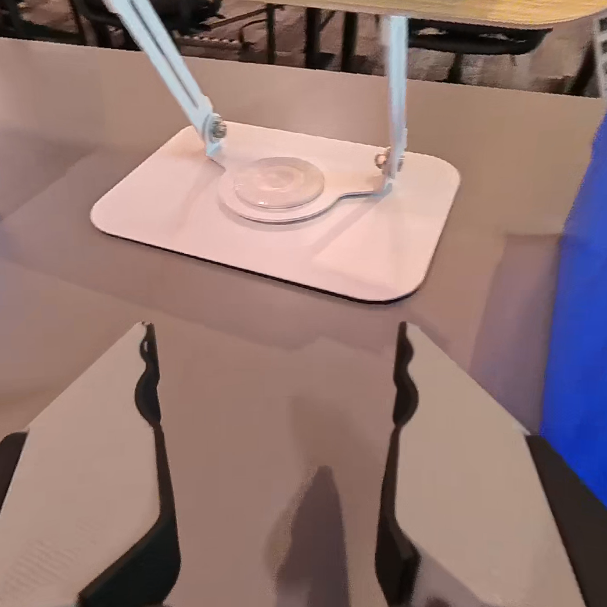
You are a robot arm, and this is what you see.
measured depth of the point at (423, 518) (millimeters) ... 70
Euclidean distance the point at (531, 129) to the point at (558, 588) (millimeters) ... 421
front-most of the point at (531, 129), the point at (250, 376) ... point at (250, 376)
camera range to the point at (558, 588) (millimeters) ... 61
